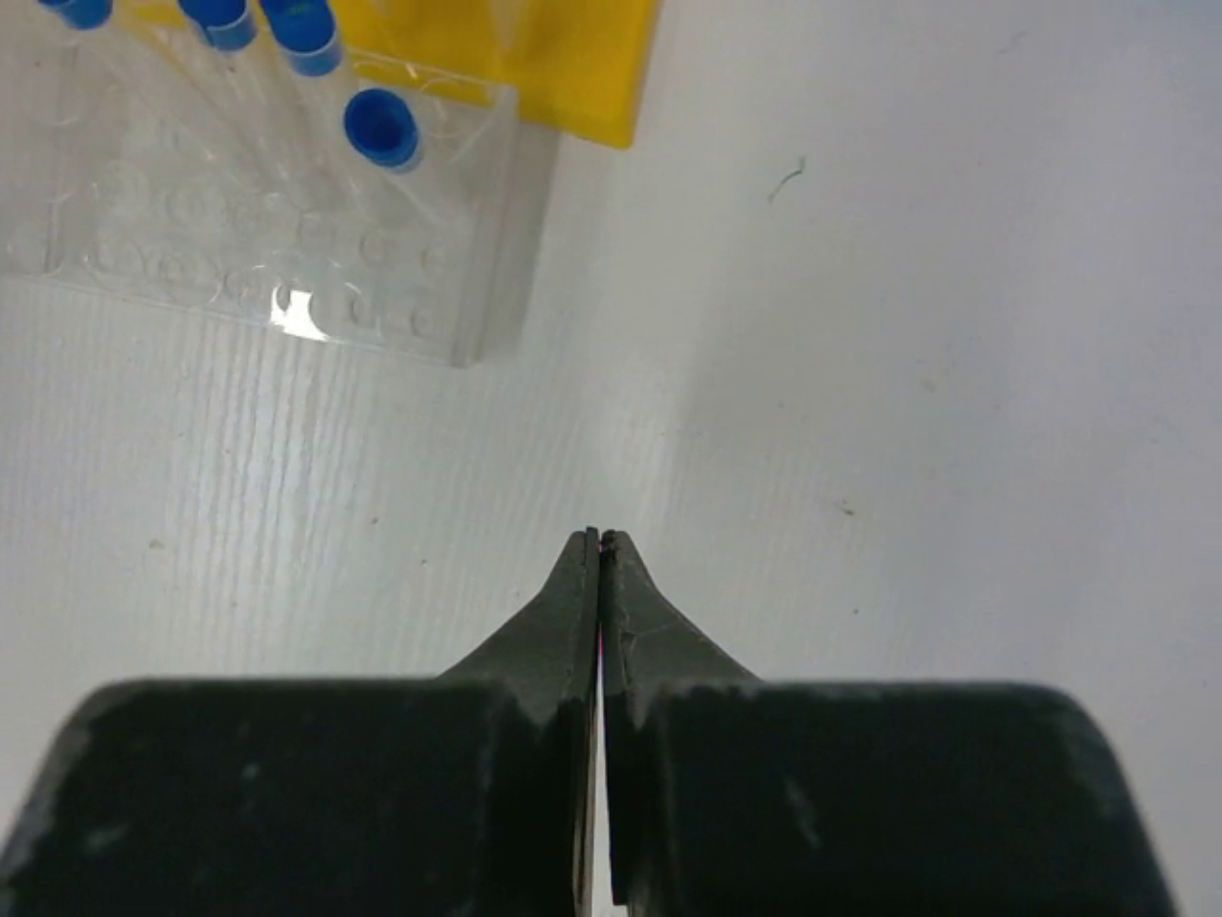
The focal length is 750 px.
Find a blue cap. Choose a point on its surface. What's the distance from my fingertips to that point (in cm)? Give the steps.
Where the fingertips would meet: at (601, 545), depth ~ 14.9 cm
Blue cap: at (379, 125), depth ~ 14.2 cm
Forward = object depth - fingertip depth = 14.2 - 14.9 = -0.7 cm
Right of the fingertips ~ -4.3 cm
Down from the fingertips ~ -8.1 cm
Straight-line distance = sqrt(forward**2 + right**2 + down**2) = sqrt((-0.7)**2 + (-4.3)**2 + (-8.1)**2) = 9.2 cm
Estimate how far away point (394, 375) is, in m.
0.235
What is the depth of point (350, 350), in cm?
23.2
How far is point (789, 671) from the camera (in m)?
0.265
